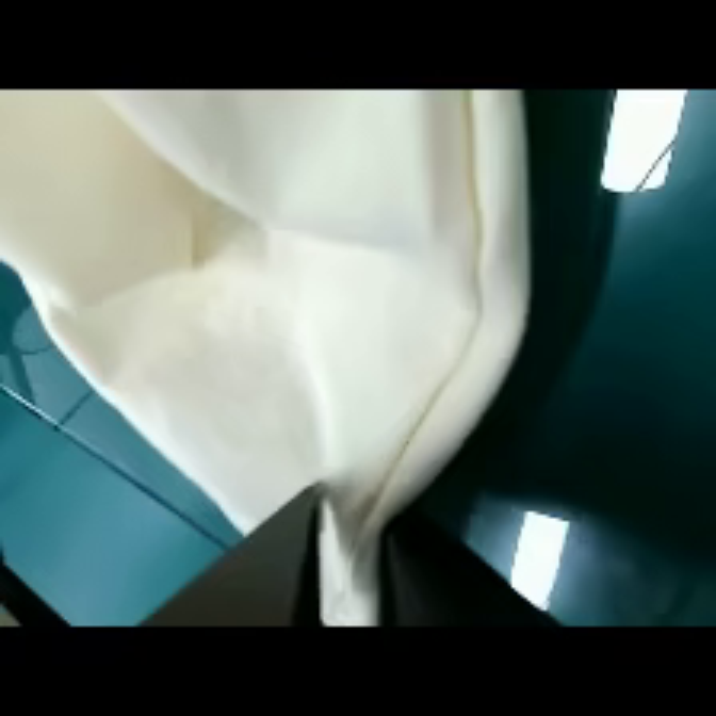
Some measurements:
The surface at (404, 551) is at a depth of 13 cm.
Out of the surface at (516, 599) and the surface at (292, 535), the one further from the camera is the surface at (292, 535).
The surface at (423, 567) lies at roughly 12 cm from the camera.
